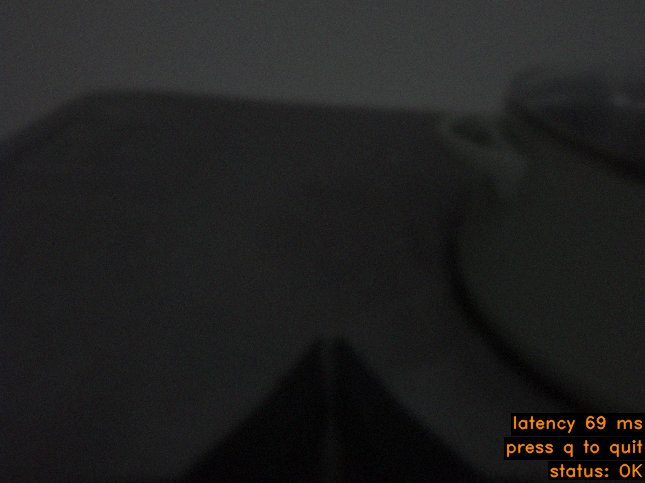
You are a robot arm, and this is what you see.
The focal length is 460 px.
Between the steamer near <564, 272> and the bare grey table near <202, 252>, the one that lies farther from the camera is the bare grey table.
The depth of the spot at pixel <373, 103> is 28.5 inches.
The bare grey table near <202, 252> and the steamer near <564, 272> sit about 10.2 inches from each other.
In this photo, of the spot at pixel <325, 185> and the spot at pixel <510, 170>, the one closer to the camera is the spot at pixel <510, 170>.
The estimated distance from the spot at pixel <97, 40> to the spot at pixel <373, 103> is 16.3 inches.
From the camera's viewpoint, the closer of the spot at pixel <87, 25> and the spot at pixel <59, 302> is the spot at pixel <59, 302>.
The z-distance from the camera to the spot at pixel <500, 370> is 10.9 inches.
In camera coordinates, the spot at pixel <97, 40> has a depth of 26.2 inches.
